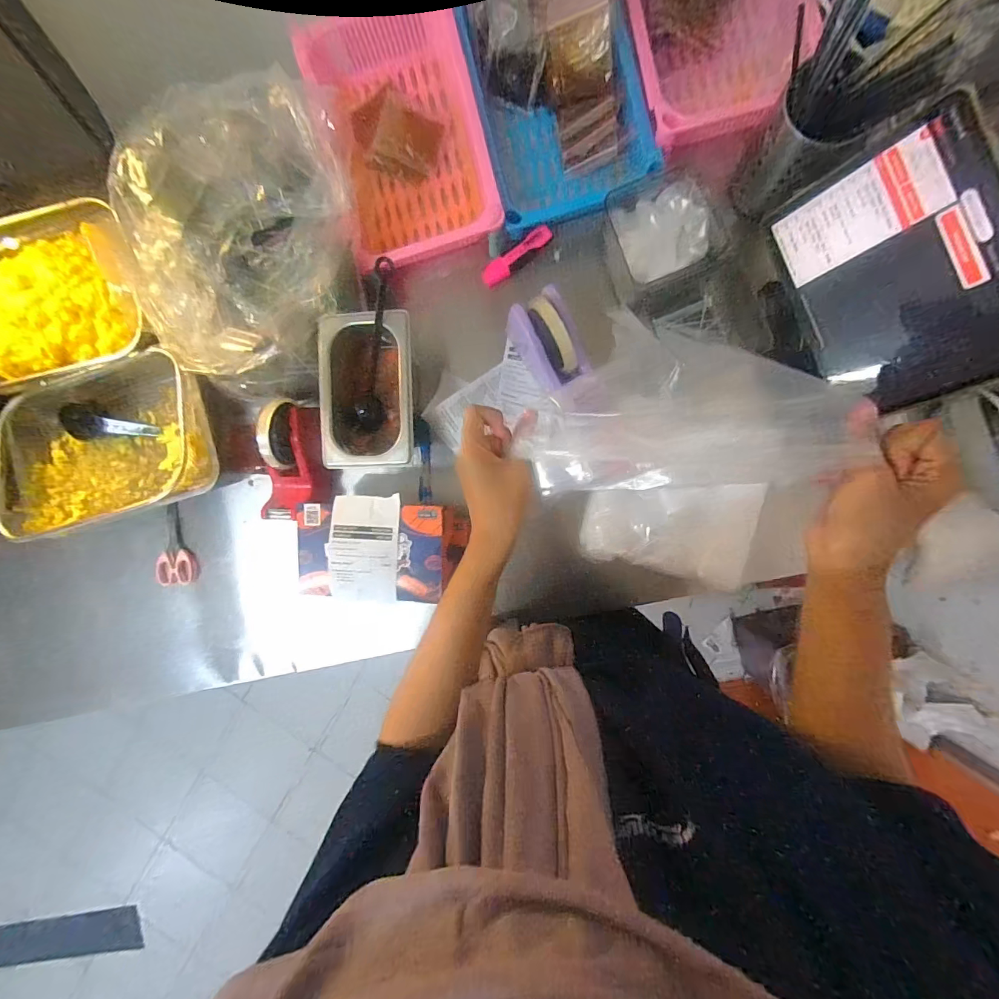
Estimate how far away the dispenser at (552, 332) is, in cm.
51.1
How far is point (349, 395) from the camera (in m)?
0.488
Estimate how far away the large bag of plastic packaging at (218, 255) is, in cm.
47.5
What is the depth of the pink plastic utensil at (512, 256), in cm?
55.7
